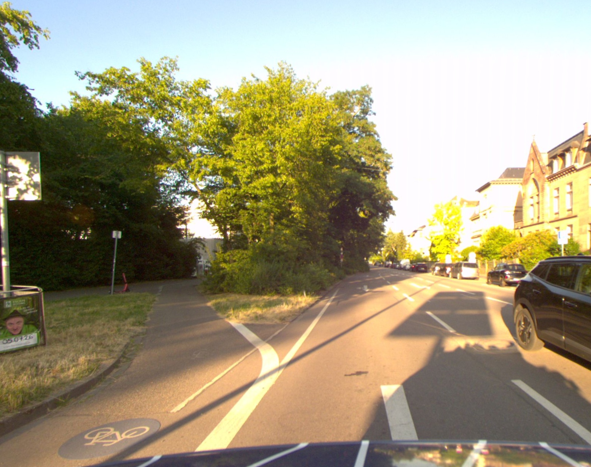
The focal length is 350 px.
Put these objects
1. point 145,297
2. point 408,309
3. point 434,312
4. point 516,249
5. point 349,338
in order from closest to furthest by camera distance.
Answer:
point 349,338 < point 434,312 < point 408,309 < point 145,297 < point 516,249

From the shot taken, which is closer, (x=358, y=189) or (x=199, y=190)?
(x=199, y=190)

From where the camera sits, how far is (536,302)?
15.1 ft

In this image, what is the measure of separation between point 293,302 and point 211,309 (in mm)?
2924

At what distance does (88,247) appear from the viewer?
877 inches

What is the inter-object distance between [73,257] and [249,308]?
1388cm

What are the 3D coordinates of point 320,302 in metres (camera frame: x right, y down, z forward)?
(1.20, 3.03, 15.09)

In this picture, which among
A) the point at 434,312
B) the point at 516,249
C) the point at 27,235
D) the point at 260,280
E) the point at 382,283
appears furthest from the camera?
the point at 516,249

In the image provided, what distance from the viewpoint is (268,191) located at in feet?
58.2

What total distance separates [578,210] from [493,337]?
31.5 metres

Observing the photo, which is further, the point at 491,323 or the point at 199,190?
the point at 199,190

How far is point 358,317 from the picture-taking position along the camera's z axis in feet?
33.0

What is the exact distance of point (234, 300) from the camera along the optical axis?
1502 cm

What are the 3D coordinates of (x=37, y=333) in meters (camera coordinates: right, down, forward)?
(-4.01, 1.65, 6.39)

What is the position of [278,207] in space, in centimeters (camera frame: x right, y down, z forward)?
(-70, -133, 1975)

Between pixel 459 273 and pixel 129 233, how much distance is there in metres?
25.1

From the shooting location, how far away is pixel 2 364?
604cm

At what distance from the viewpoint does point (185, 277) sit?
3420 centimetres

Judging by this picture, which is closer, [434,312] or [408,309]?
[434,312]

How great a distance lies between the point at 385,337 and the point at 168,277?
27.6 metres

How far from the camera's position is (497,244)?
3480cm

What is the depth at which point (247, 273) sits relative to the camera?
16211mm

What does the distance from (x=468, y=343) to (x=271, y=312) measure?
6.68m
